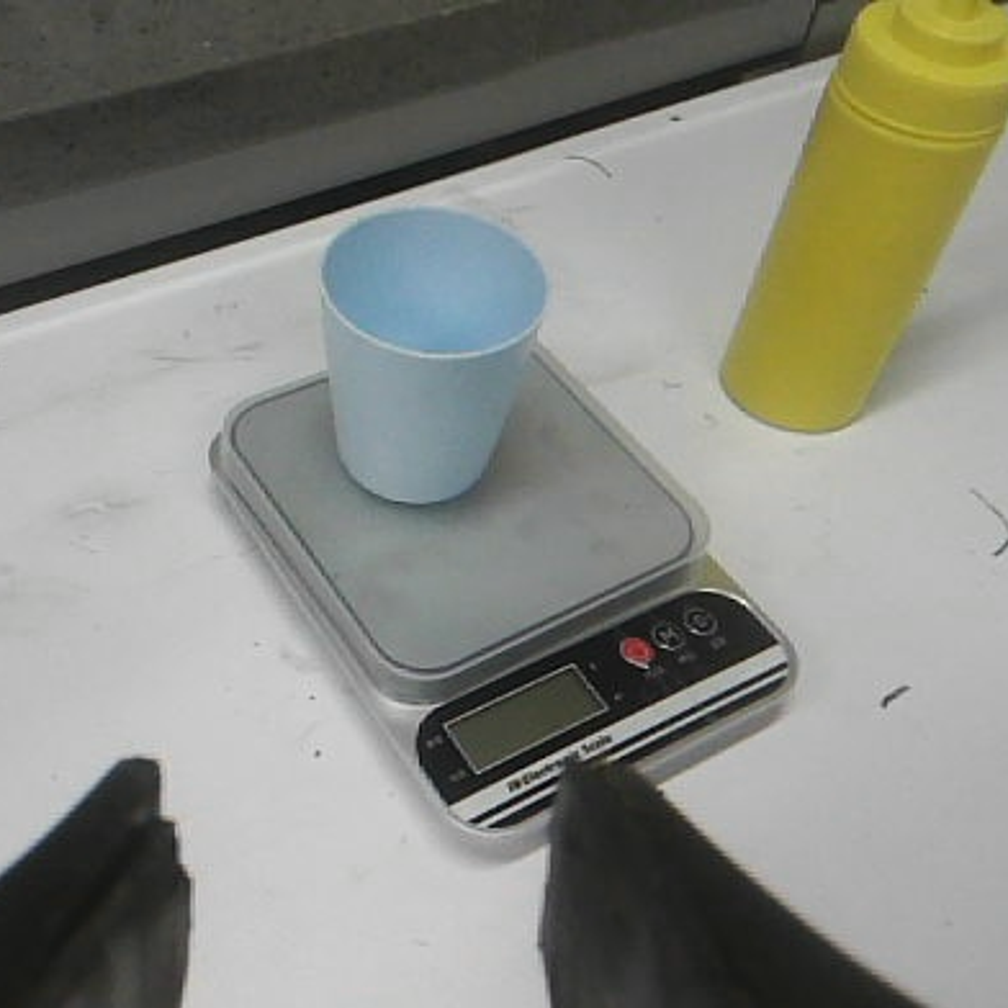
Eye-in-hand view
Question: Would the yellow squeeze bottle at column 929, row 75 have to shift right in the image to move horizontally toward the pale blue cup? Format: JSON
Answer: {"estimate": "no"}

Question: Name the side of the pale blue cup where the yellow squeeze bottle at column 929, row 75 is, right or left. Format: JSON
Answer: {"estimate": "right"}

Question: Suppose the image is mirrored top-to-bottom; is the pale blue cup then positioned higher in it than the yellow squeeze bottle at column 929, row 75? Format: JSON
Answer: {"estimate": "yes"}

